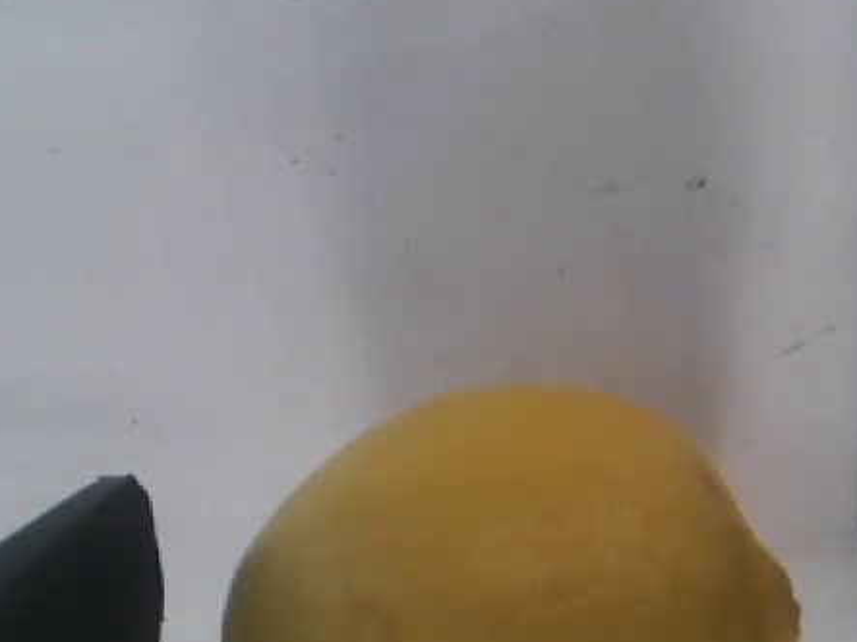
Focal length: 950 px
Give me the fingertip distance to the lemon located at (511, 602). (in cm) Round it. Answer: About 3 cm
